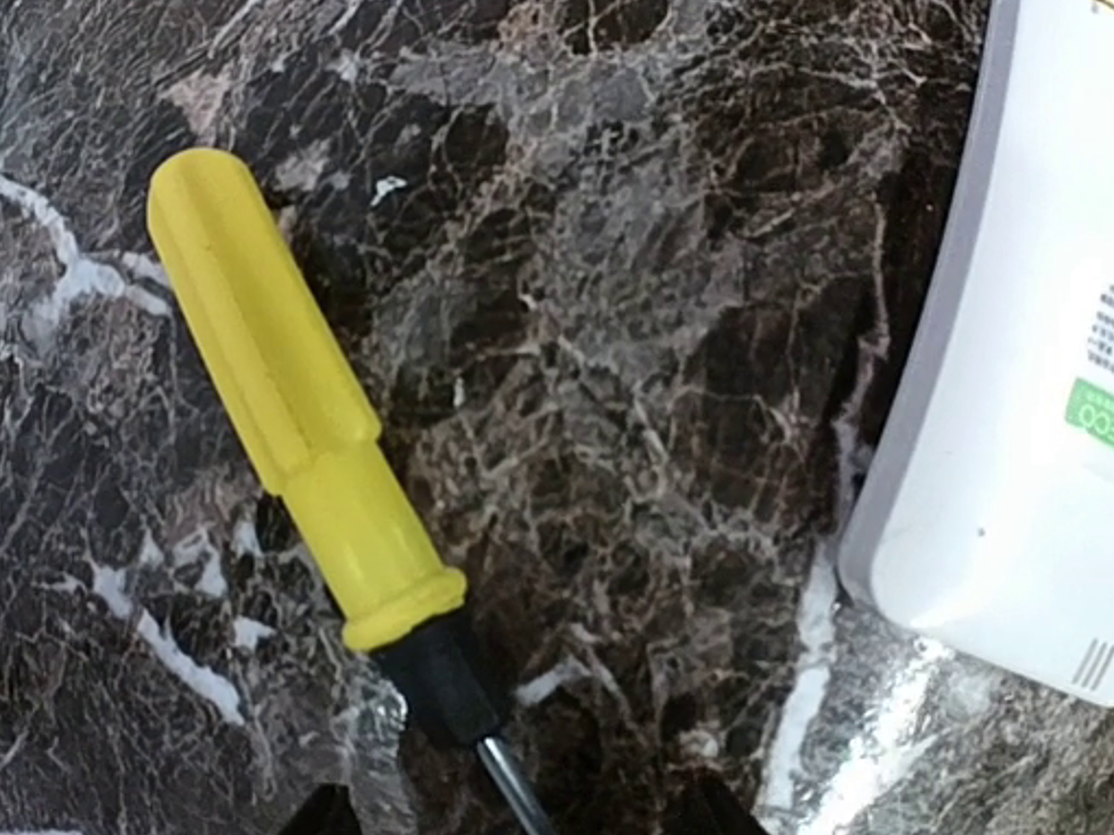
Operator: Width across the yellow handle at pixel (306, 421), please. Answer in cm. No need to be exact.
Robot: ~2 cm
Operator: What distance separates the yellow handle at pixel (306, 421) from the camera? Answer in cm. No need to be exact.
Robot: ~10 cm
